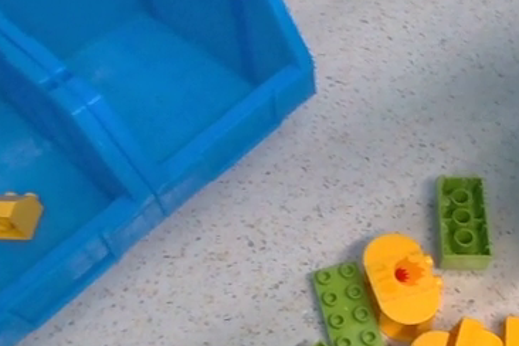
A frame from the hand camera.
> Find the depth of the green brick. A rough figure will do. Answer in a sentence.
The camera sees the green brick at a depth of 379 mm.
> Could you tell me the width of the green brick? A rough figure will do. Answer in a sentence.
Edge to edge, the green brick spans 35 mm.
